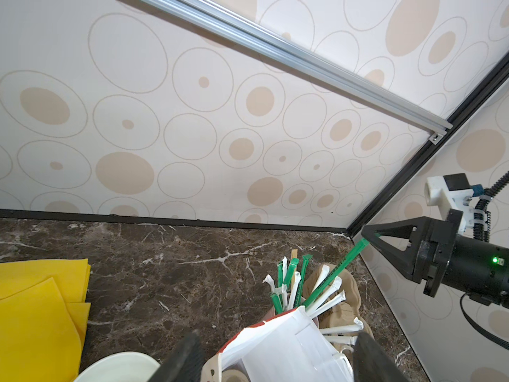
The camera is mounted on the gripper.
Moving straight along its axis, the tool tip reaches the level of the green wrapped straw at (335, 272) after 266 mm.
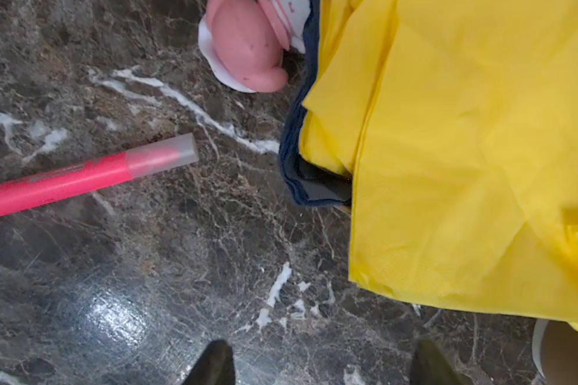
Moving straight along its axis, the tool tip reaches the level of the napkins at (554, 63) after 138 mm.
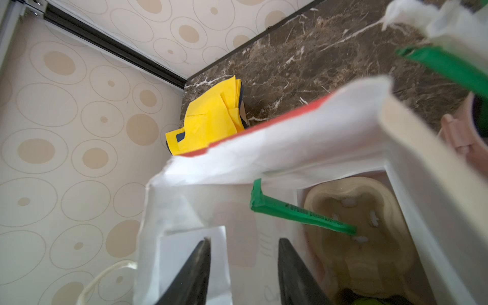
Moving straight along its axis, the tool tip reaches the level of the brown pulp cup tray at (362, 225) after 105 mm.
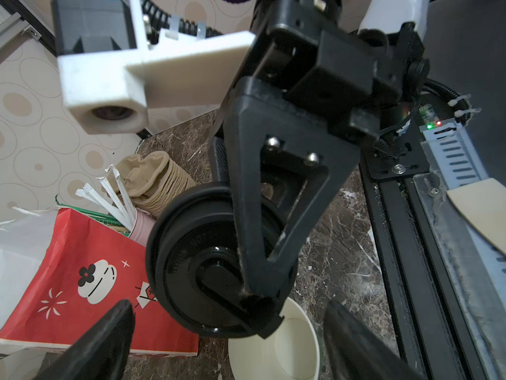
Moving straight along its axis, the tool tip reaches the level of the black lid at (210, 263) after 19 mm.
